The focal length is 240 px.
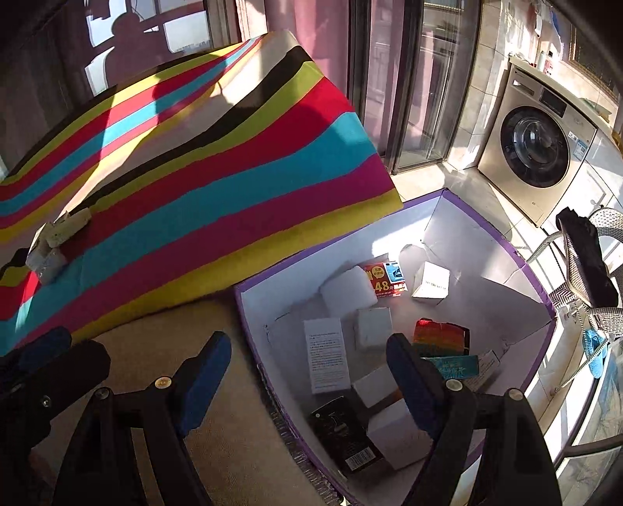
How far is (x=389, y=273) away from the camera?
304mm

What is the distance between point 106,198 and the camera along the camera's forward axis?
0.246 metres

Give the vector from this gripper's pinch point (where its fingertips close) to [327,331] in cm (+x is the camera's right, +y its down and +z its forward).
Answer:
(2.2, 3.2, 12.9)

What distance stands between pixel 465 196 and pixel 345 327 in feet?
4.216

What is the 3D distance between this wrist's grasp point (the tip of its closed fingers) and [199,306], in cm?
10.8

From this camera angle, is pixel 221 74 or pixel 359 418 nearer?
pixel 359 418

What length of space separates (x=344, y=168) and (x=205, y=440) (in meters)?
0.255

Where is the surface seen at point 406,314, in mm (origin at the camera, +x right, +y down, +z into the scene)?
(136, 61, 303)

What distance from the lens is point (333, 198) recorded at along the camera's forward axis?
21.0 cm

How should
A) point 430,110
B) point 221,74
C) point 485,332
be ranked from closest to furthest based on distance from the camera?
point 485,332 → point 221,74 → point 430,110

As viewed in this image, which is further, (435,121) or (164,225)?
(435,121)

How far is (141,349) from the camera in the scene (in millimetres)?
139

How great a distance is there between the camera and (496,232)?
0.772ft

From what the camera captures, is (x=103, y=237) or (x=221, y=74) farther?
(x=221, y=74)

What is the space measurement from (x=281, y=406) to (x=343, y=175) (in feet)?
0.701

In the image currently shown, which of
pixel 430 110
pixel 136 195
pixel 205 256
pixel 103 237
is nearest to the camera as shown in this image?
pixel 205 256

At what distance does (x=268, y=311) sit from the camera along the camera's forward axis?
26.8 centimetres

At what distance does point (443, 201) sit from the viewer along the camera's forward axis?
28.2 centimetres

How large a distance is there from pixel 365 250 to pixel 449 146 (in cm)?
142.4

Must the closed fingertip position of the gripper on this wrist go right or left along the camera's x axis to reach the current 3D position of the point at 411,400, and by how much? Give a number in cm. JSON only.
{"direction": "right", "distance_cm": 3.9}

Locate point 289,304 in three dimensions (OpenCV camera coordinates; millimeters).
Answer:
(-21, 42, 287)

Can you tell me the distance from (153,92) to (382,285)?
61.3 cm

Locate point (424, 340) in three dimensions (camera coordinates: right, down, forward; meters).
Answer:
(0.139, 0.084, 0.252)

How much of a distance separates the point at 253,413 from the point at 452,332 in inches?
9.70

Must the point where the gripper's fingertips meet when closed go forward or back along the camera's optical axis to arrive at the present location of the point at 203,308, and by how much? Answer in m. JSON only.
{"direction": "forward", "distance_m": 0.058}

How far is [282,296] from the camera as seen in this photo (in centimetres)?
26.3

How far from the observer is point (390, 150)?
102.6 centimetres
